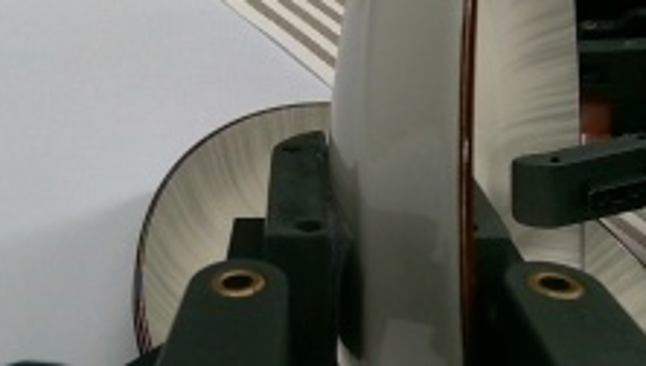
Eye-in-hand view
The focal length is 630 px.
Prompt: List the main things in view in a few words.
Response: Pale brown-rimmed dishes, black gripper parts, striped material, white surface

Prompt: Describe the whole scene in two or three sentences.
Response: A pale dish with a brown rim is held upright between black gripper fingers. Behind it are more pale, streaked, dish-like surfaces on a white surface. Brown-and-white striped material shows at the top, and dark equipment is visible on the right.

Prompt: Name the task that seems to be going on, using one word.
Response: Grasping

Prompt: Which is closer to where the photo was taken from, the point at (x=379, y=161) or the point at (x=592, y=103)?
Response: The point at (x=379, y=161)

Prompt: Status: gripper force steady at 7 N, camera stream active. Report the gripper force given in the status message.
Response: 7 N

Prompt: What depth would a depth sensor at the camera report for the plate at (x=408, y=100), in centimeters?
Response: 7.4 centimeters

